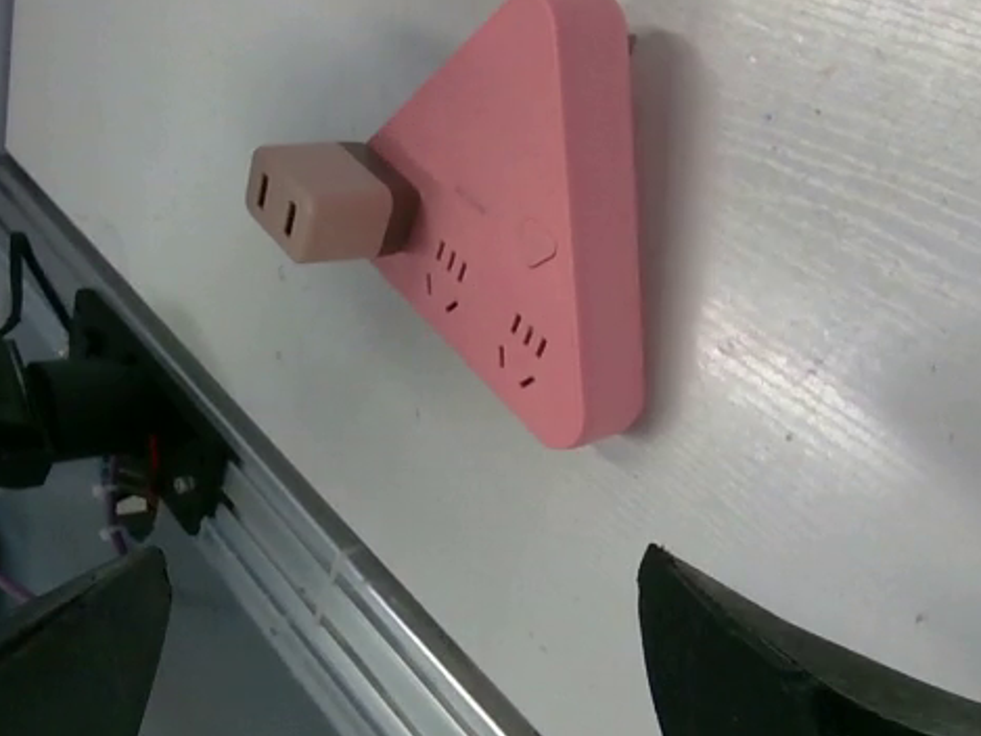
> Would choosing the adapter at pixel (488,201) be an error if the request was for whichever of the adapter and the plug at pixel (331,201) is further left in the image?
yes
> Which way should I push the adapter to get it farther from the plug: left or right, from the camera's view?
right
